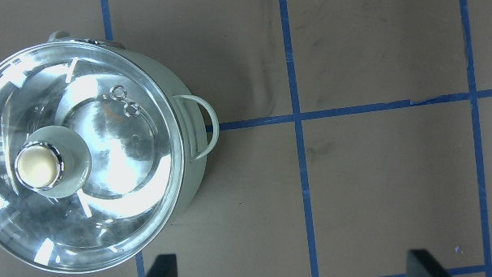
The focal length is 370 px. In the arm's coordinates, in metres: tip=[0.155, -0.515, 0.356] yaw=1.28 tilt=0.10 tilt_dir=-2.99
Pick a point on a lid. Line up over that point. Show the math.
Lid: at (101, 104)
Where the gripper would land: (282, 162)
Error right in the image ≈ -0.207 m
Error up in the image ≈ 0.080 m
Image right, in the arm's axes = (cos(yaw), sin(yaw)) = (cos(1.28), sin(1.28)) = (0.287, 0.958)
Image up, in the arm's axes = (-sin(yaw), cos(yaw)) = (-0.958, 0.287)
Move = error right × image right + error up × image up = -0.207 × (0.287, 0.958) + 0.080 × (-0.958, 0.287) = (-0.136, -0.175) m
New position = tip + move = (0.155, -0.515) + (-0.136, -0.175) = (0.019, -0.690) m
Length of the move = √((-0.136)² + (-0.175)²) = 0.222 m
Lined up to begin with (within 0.02 m)? 0.222 ≥ 0.02, so no
